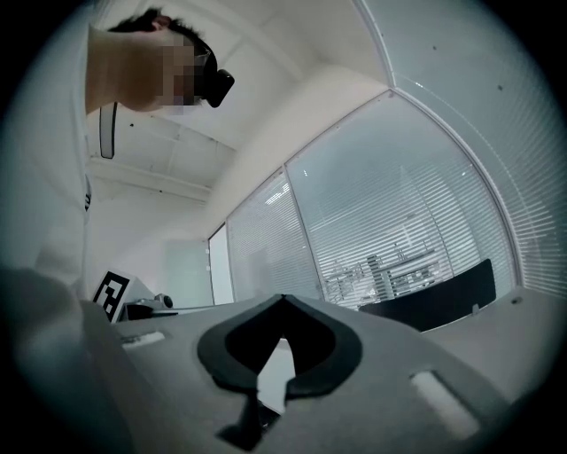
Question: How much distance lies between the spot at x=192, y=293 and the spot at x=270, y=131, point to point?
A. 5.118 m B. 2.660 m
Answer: B. 2.660 m

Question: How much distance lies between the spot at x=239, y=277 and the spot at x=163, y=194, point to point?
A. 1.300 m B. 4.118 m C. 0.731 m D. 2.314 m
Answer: D. 2.314 m

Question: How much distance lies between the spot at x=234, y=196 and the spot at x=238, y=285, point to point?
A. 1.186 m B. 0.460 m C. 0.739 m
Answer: A. 1.186 m

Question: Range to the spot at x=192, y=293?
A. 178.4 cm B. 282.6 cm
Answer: A. 178.4 cm

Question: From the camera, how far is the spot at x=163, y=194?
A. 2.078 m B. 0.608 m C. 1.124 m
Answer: A. 2.078 m

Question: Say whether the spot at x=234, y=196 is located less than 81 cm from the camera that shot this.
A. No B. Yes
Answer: A. No

